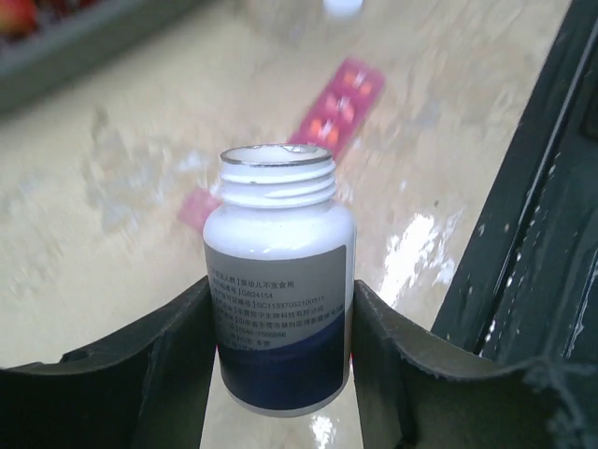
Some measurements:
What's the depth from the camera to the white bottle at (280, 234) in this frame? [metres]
0.100 metres

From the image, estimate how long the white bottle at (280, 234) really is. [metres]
0.088 metres

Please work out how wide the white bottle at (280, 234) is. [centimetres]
4.6 centimetres

